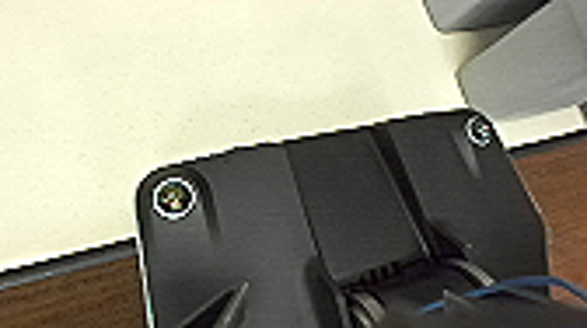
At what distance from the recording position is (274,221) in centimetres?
45.0

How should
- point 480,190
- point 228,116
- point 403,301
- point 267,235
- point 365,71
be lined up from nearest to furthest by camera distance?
1. point 403,301
2. point 267,235
3. point 480,190
4. point 228,116
5. point 365,71

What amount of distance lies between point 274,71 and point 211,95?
17.8cm

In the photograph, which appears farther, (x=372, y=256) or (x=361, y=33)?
(x=361, y=33)

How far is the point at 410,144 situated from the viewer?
54.3 centimetres

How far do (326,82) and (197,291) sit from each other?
635 mm

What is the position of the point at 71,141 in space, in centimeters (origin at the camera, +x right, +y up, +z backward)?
(-47.6, 4.9, -67.9)

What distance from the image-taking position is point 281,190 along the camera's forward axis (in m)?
0.47

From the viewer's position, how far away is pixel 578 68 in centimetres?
65.1

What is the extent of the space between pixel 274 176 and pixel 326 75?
0.49 meters

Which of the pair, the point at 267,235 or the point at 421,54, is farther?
the point at 421,54

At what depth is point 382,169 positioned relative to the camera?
55.7 centimetres

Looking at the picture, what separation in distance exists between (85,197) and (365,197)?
1.888 feet

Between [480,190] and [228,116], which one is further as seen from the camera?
[228,116]

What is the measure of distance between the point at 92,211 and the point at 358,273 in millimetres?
554

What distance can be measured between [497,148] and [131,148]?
0.75 m

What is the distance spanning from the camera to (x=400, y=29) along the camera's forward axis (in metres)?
0.96

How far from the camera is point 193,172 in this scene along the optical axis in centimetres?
44.6

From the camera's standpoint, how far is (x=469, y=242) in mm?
507

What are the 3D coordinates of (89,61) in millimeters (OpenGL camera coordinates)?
(-471, 238, -731)

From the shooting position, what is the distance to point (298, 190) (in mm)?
508

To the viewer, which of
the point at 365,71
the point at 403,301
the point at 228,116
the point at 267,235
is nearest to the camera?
the point at 403,301

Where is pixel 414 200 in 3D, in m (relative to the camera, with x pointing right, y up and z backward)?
(0.196, -0.060, -0.515)
